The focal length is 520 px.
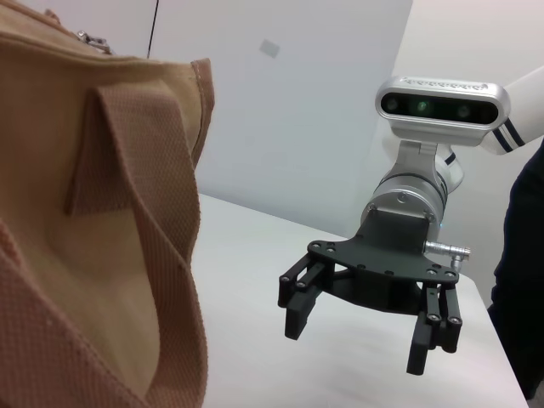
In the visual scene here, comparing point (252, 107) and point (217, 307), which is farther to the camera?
point (252, 107)

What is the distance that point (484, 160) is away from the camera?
5.254ft

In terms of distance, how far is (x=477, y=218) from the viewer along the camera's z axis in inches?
65.16

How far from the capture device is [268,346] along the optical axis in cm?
51.0

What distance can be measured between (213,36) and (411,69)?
2.515 ft

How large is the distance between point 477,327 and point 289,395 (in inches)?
14.84

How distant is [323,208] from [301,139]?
0.493ft

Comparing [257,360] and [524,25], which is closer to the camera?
[257,360]

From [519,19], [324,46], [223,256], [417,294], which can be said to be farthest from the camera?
[519,19]

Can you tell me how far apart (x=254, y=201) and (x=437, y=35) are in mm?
837

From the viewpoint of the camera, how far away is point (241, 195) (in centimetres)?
108.9

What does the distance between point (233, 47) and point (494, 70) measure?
35.26 inches

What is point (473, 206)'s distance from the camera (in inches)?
64.85

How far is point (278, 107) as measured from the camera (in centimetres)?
103.3

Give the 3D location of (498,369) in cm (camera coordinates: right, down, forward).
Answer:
(26.4, 18.6, 59.5)

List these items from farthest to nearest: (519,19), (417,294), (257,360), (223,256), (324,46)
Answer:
(519,19)
(324,46)
(223,256)
(257,360)
(417,294)

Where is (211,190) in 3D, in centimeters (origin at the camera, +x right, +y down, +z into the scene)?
(-11.7, -3.3, 109.7)

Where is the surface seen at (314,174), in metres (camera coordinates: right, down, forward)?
(0.097, -0.065, 1.057)

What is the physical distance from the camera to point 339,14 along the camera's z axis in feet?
3.190

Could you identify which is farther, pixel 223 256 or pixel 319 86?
pixel 319 86

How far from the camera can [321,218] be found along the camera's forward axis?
1078 millimetres

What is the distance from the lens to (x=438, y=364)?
1.856 feet

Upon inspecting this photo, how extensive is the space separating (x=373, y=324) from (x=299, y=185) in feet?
1.593
